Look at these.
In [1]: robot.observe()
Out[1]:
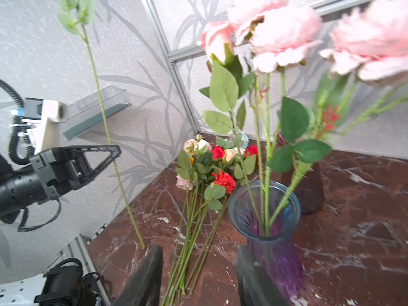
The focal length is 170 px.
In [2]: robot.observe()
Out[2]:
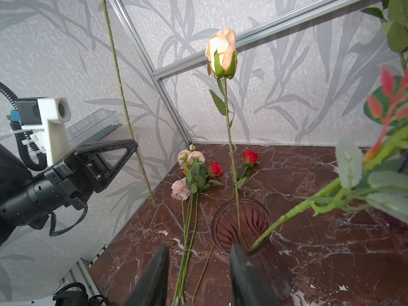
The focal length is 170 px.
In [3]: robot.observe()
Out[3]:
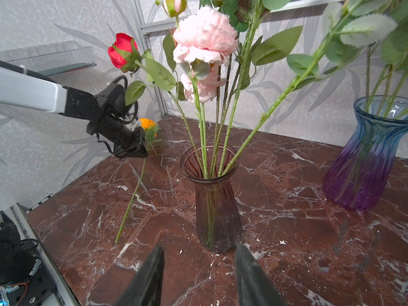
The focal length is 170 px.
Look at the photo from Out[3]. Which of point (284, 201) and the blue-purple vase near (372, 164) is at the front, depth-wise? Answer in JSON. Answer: {"estimate": "blue-purple vase near (372, 164)"}
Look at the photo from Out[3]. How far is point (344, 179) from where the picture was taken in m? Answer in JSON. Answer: {"estimate_m": 0.401}
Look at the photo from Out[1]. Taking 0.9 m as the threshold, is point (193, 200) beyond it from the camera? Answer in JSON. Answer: {"estimate": false}
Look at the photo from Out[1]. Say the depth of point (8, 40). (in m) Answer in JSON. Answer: {"estimate_m": 0.471}
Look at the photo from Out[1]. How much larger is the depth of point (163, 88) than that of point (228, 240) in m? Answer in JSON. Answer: {"estimate_m": 0.382}
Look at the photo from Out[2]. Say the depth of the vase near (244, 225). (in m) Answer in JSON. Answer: {"estimate_m": 0.317}
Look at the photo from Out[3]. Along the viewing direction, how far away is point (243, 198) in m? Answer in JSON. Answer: {"estimate_m": 0.479}
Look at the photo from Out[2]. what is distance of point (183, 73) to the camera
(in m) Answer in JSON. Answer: {"estimate_m": 0.777}
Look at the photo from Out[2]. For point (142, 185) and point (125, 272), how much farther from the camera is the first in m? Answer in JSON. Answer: {"estimate_m": 0.323}
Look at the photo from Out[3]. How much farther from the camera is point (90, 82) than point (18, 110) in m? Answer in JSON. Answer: {"estimate_m": 0.152}
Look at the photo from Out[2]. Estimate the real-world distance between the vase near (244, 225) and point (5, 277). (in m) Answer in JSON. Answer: {"estimate_m": 0.788}
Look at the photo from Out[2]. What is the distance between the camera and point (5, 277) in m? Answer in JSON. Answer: {"estimate_m": 0.525}
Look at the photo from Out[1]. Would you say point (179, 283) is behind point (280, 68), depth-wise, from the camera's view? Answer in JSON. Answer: {"estimate": true}
